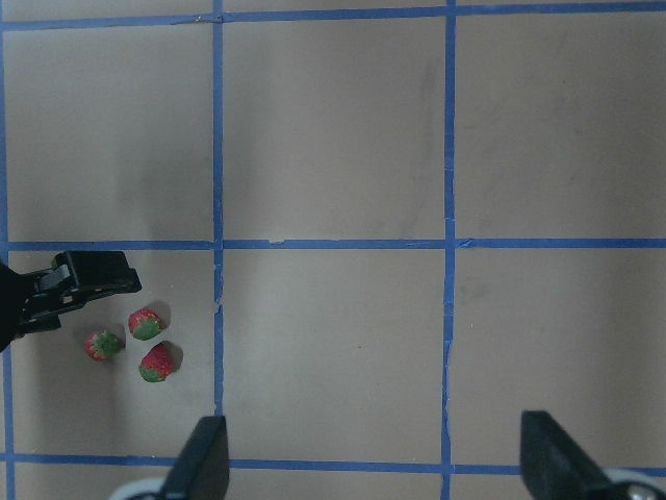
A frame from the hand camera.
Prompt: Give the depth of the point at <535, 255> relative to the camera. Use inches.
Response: 19.6 in.

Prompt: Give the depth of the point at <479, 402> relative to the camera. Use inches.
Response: 20.0 in.

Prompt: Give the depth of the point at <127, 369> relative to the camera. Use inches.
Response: 20.7 in.

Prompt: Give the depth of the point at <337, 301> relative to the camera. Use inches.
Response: 20.1 in.

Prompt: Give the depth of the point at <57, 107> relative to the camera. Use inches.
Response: 20.3 in.

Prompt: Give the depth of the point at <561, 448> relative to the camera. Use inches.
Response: 4.8 in.

